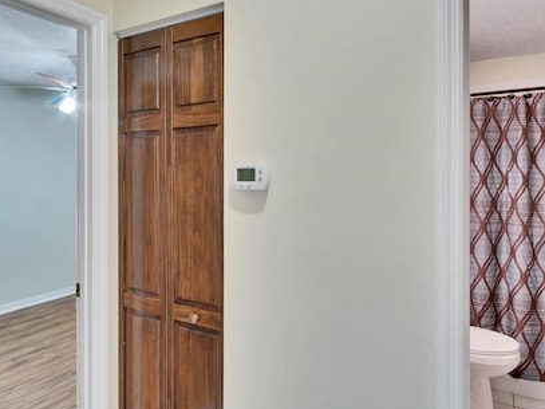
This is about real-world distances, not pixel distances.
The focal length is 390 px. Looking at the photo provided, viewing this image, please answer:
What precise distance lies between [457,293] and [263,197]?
657mm

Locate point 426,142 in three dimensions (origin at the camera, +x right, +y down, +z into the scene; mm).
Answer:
(419, -169, 1045)

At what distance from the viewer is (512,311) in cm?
264

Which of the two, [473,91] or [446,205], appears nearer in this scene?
[446,205]

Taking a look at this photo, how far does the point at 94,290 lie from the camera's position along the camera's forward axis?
5.73 ft

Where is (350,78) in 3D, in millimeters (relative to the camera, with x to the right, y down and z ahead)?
(235, -381, 1154)

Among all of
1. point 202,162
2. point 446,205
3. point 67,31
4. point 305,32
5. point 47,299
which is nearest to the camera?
point 446,205

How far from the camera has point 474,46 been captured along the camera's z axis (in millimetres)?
2709

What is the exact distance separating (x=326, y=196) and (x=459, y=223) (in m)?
0.39

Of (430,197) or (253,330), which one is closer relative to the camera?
(430,197)

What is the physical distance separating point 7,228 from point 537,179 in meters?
4.98

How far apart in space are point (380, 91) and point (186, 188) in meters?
0.85

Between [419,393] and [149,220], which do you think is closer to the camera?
[419,393]

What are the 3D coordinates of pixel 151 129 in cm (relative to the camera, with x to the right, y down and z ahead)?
(-51, -32, 167)

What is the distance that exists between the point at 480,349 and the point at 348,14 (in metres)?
2.04

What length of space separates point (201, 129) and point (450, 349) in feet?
3.66

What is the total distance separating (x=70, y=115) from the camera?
4.92 metres

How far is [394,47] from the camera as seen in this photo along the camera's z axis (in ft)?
3.54

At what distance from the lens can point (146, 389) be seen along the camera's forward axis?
178 cm

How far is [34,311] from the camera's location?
447 cm

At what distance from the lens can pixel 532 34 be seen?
245 cm

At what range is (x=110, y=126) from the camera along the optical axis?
68.4 inches

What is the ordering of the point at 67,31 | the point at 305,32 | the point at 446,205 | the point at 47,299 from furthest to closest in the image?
the point at 47,299 > the point at 67,31 > the point at 305,32 > the point at 446,205
